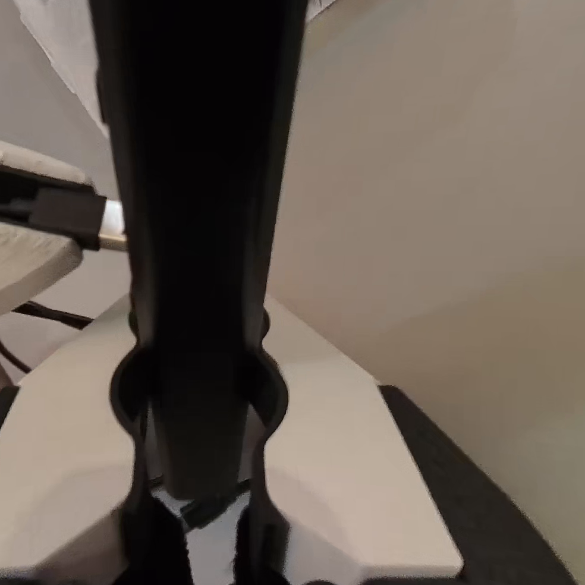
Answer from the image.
Relative to the camera, the surface at column 140, row 312 sits at a depth of 89 mm.
The surface at column 14, row 254 has a depth from the camera of 91 mm.
Measured from the camera, the surface at column 475, row 47 is 275 mm away.
The camera sees the surface at column 10, row 269 at a depth of 91 mm.
The Euclidean distance from the surface at column 140, row 312 to the surface at column 475, row 47 measures 252 mm.
From the viewpoint of this photo, the surface at column 391, row 584 is 61 mm away.
